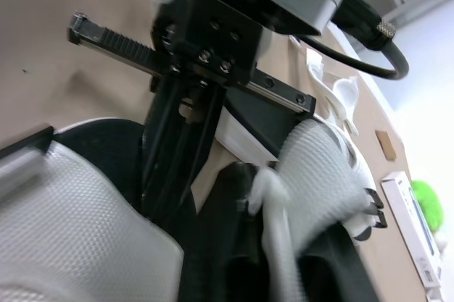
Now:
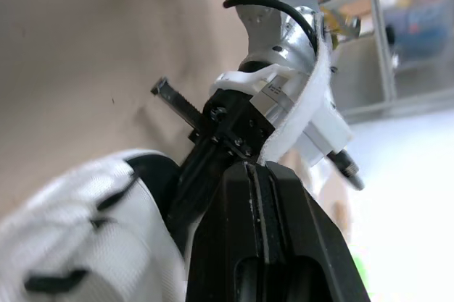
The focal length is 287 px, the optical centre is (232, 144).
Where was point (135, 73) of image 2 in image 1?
[51, 30]
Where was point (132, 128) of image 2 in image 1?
[69, 102]
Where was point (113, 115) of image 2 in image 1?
[32, 90]
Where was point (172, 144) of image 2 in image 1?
[139, 110]
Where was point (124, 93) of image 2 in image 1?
[41, 58]
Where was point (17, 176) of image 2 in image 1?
out of view
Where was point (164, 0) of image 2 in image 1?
out of view
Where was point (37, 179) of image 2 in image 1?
out of view
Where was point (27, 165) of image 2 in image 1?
out of view
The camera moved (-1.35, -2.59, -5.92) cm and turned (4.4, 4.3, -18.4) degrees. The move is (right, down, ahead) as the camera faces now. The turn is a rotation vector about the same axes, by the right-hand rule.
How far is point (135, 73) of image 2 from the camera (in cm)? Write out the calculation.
In image 1: (51, 30)
Lens distortion: small
Without the rotation = (51, 30) rotated by (-4.4, -4.3, 18.4) degrees = (70, -5)
Disparity in y = -5 − 73 = -78 px
Pixels from centre = -5 − 144 = -149 px
Depth = (focal length × move down − pixels from centre × move ahead) / disparity = (287 × (-2.59) − (-149) × (-5.92)) / (-78) = (-743.33 − 882.08) / (-78) = -1625.41 / (-78) = 20.8 cm
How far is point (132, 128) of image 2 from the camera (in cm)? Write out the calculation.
In image 1: (69, 102)
Lens distortion: small
Without the rotation = (69, 102) rotated by (-4.4, -4.3, 18.4) degrees = (62, 69)
Disparity in x = 62 − 132 = -70 px
Pixels from centre = 62 − 232 = -170 px
Depth = (focal length × move right − pixels from centre × move ahead) / disparity = (287 × (-1.35) − (-170) × (-5.92)) / (-70) = (-387.45 − 1006.4) / (-70) = -1393.85 / (-70) = 19.9 cm
